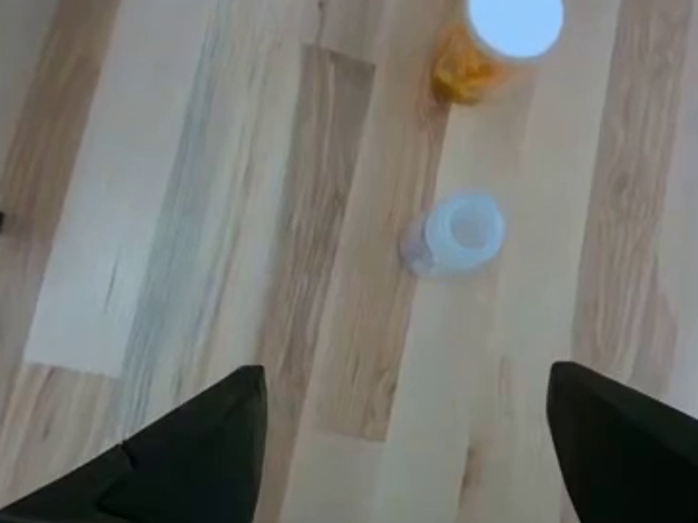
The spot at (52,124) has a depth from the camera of 299mm.
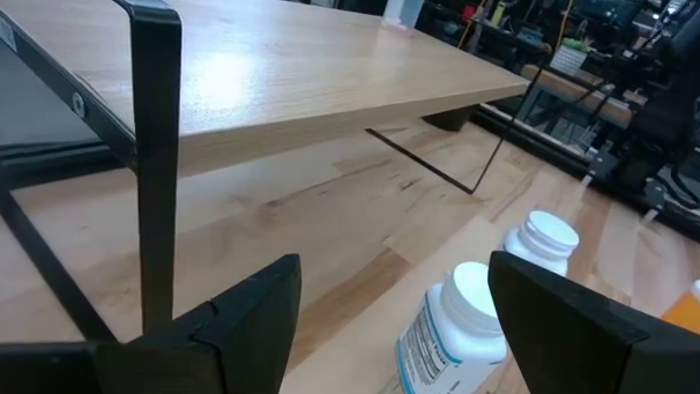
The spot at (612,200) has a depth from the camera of 608mm.
